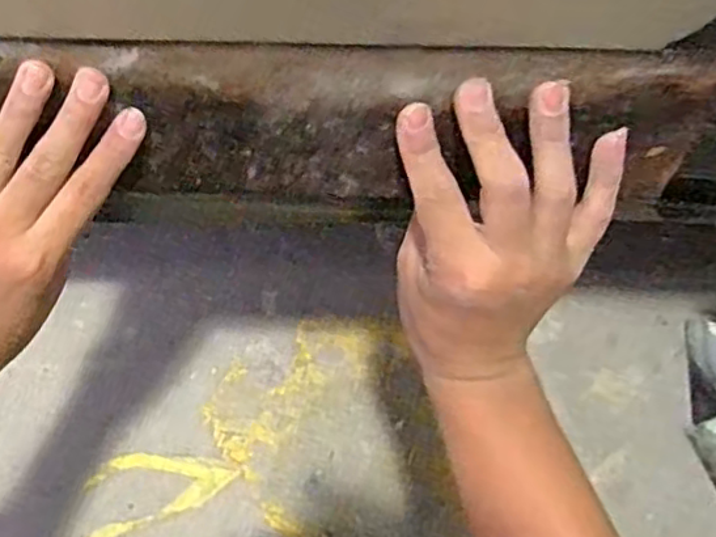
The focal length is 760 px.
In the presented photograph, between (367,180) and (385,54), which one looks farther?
(367,180)

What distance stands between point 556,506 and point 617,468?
43.9 centimetres

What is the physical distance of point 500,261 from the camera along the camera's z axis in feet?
1.246

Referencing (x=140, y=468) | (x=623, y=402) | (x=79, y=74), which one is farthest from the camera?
(x=623, y=402)

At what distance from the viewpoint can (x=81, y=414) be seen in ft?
2.315

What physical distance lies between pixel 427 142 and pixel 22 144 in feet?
0.634

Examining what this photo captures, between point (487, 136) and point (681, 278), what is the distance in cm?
54.4

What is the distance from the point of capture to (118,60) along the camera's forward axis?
0.337m

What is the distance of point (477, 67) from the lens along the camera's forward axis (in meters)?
0.368

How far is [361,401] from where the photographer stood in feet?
2.523

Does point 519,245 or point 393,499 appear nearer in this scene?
point 519,245

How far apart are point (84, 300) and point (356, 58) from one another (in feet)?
1.578

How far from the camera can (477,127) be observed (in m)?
0.370

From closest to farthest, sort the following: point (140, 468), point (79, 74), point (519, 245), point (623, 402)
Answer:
1. point (79, 74)
2. point (519, 245)
3. point (140, 468)
4. point (623, 402)

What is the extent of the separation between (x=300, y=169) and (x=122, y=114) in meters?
0.095

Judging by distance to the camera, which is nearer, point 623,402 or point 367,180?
point 367,180

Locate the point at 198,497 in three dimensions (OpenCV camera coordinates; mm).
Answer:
(-151, 215, 708)

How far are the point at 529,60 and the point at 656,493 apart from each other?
566mm

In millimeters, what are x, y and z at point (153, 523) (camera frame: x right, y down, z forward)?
(-191, 238, 693)

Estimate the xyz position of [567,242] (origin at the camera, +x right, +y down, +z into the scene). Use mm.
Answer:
(99, -13, 408)

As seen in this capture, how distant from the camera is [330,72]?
353 mm

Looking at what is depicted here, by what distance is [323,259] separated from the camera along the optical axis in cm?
78.7

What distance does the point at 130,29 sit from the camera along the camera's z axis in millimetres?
327
